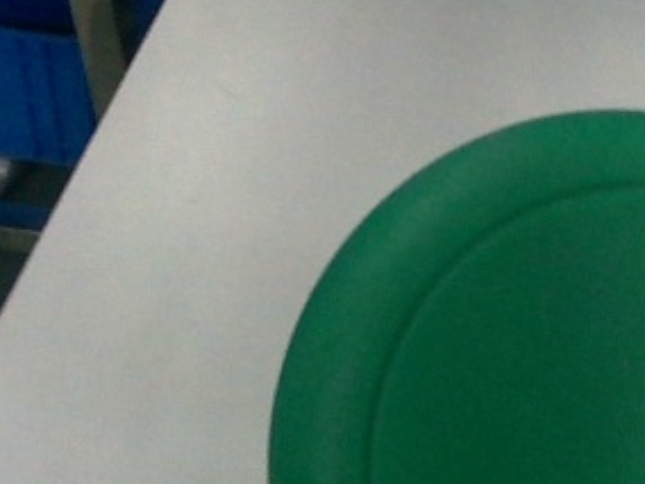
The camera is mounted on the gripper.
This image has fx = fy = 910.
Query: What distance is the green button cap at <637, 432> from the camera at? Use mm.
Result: Maybe 64 mm.
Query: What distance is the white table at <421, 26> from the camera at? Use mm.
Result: Maybe 483 mm.
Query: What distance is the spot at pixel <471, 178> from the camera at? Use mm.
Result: Maybe 68 mm.
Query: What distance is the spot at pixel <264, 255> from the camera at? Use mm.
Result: Maybe 380 mm.
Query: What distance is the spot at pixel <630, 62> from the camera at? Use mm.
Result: Maybe 465 mm.
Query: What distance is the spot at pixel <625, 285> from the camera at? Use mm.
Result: Maybe 65 mm.
